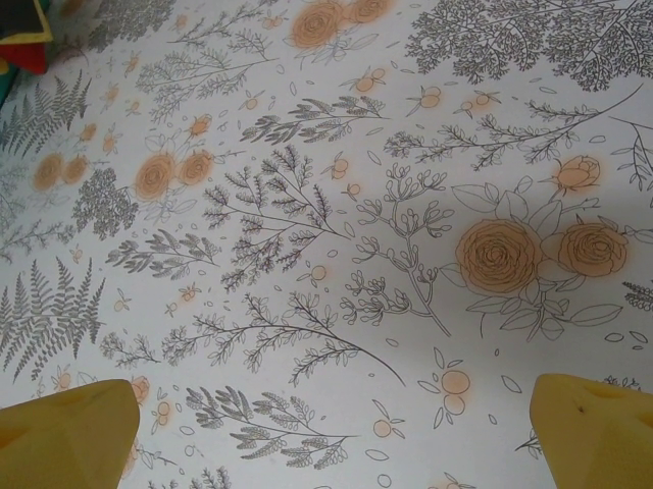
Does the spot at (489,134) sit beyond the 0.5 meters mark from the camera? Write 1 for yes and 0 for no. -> 0
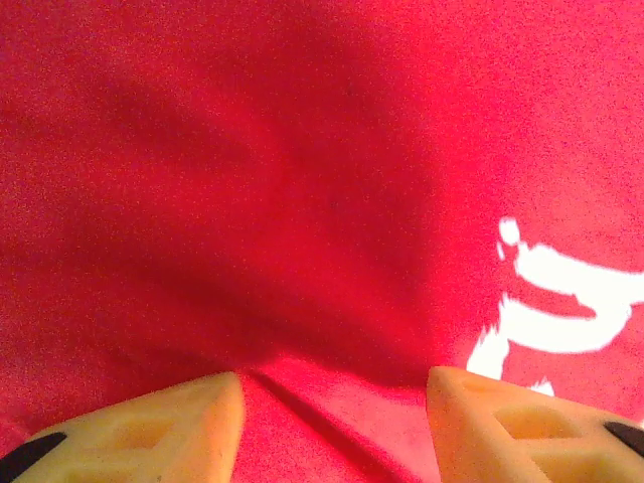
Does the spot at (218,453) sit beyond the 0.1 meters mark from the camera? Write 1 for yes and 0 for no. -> 0
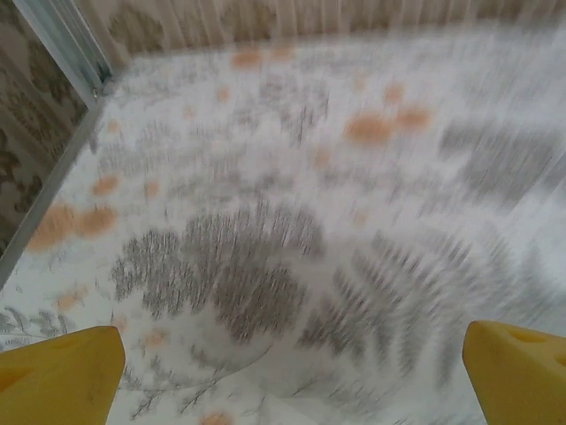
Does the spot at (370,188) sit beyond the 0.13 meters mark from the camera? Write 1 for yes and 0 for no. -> 1
